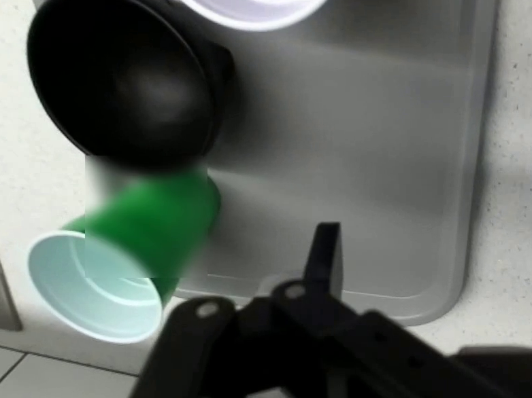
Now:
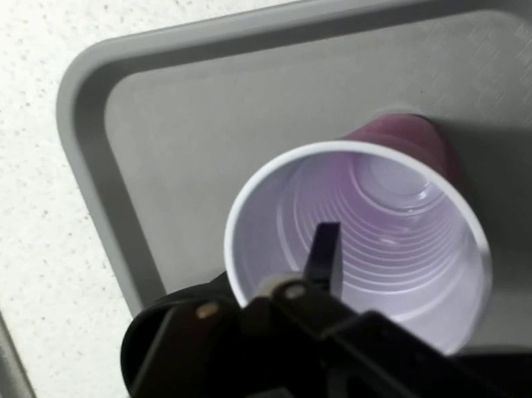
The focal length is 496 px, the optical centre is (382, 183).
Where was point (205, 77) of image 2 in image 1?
out of view
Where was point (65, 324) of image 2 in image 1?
out of view
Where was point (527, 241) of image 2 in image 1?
[425, 8]
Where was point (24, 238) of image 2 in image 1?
out of view
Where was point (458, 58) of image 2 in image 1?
out of view
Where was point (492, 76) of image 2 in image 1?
out of view
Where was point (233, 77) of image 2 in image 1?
out of view
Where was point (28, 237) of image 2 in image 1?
out of view
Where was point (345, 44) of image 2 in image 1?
out of view
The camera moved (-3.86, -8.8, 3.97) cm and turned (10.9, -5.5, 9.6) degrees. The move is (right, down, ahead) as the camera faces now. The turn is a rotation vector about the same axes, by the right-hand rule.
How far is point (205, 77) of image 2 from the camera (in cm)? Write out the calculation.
Match in image 1: out of view, so can't triangulate
Estimated depth ≈ 28.2 cm
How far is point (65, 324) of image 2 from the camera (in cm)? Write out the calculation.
Match in image 1: out of view, so can't triangulate
Estimated depth ≈ 37.7 cm
